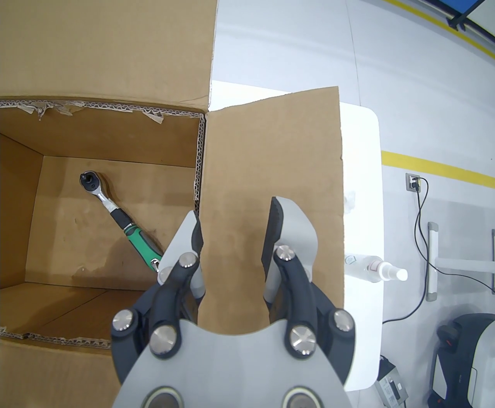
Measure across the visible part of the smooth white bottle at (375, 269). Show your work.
Physical size ≈ 3.6 cm
Edge pixels: (374, 282), (377, 256)
Size in the image = sqrt((377 - 374)^2 + (282 - 256)^2) = 26 px
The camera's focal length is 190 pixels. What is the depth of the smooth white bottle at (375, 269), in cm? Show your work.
Distance from the camera = focal length * physical size / size in the image = 190 * 3.6 / 26 = 26.3 cm
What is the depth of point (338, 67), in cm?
118.8
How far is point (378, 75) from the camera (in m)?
1.233
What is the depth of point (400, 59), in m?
1.293
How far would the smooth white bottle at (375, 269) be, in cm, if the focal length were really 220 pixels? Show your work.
Distance from the camera = focal length * physical size / size in the image = 220 * 3.6 / 26 = 30.5 cm
